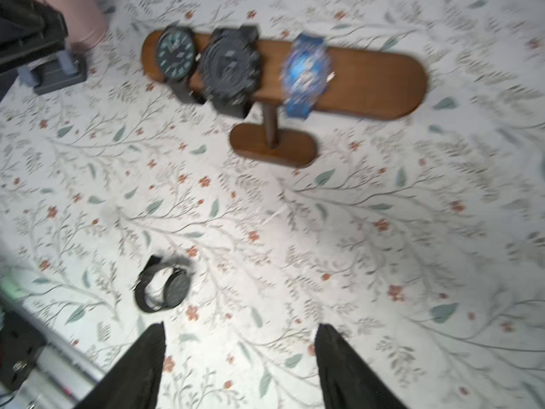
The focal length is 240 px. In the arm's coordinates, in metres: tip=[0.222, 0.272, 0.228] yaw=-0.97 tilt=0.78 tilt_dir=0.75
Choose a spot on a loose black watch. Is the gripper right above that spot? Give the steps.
Loose black watch: at (164, 287)
Spot straight below the gripper: (269, 300)
Offset right in the image ~ -0.123 m
Offset up in the image ~ 0.014 m
Image right, in the arm's axes = (cos(yaw), sin(yaw)) = (cos(-0.97), sin(-0.97)) = (0.565, -0.825)
Image up, in the arm's axes = (-sin(yaw), cos(yaw)) = (0.825, 0.565)
Move = offset right * image right + offset up * image up = -0.123 * (0.565, -0.825) + 0.014 * (0.825, 0.565) = (-0.058, 0.109) m
New position = tip + move = (0.222, 0.272) + (-0.058, 0.109) = (0.164, 0.381) m
Length of the move = sqrt((-0.058)**2 + 0.109**2) = 0.123 m
Lined up (within 0.02 m)? 0.123 >= 0.02, so no
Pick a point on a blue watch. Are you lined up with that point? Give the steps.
Blue watch: at (306, 73)
Spot straight below the gripper: (269, 300)
Offset right in the image ~ 0.041 m
Offset up in the image ~ 0.165 m
Image right, in the arm's axes = (cos(yaw), sin(yaw)) = (cos(-0.97), sin(-0.97)) = (0.565, -0.825)
Image up, in the arm's axes = (-sin(yaw), cos(yaw)) = (0.825, 0.565)
Move = offset right * image right + offset up * image up = 0.041 * (0.565, -0.825) + 0.165 * (0.825, 0.565) = (0.159, 0.059) m
New position = tip + move = (0.222, 0.272) + (0.159, 0.059) = (0.381, 0.331) m
Length of the move = sqrt(0.159**2 + 0.059**2) = 0.170 m
Lined up (within 0.02 m)? 0.170 >= 0.02, so no
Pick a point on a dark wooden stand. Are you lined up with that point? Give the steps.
Dark wooden stand: at (372, 88)
Spot straight below the gripper: (269, 300)
Offset right in the image ~ 0.094 m
Offset up in the image ~ 0.158 m
Image right, in the arm's axes = (cos(yaw), sin(yaw)) = (cos(-0.97), sin(-0.97)) = (0.565, -0.825)
Image up, in the arm's axes = (-sin(yaw), cos(yaw)) = (0.825, 0.565)
Move = offset right * image right + offset up * image up = 0.094 * (0.565, -0.825) + 0.158 * (0.825, 0.565) = (0.183, 0.012) m
New position = tip + move = (0.222, 0.272) + (0.183, 0.012) = (0.405, 0.284) m
Length of the move = sqrt(0.183**2 + 0.012**2) = 0.183 m
Lined up (within 0.02 m)? 0.183 >= 0.02, so no
